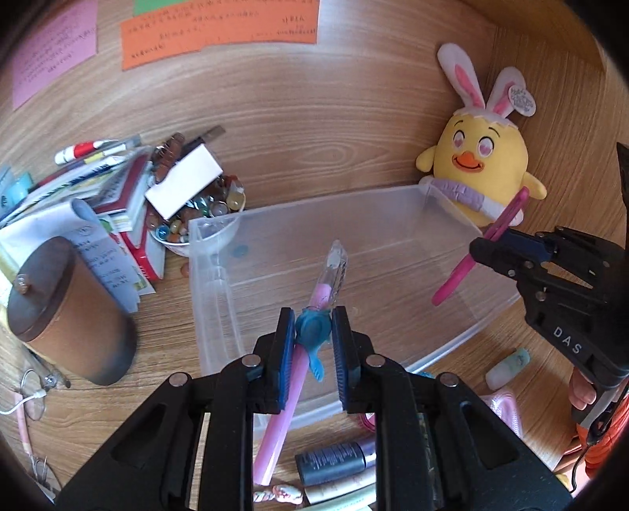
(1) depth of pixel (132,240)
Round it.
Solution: 7 inches.
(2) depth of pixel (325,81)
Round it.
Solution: 9 inches.
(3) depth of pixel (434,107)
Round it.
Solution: 12 inches.
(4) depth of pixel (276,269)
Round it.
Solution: 10 inches.
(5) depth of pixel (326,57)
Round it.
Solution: 8 inches.
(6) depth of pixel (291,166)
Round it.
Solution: 12 inches.
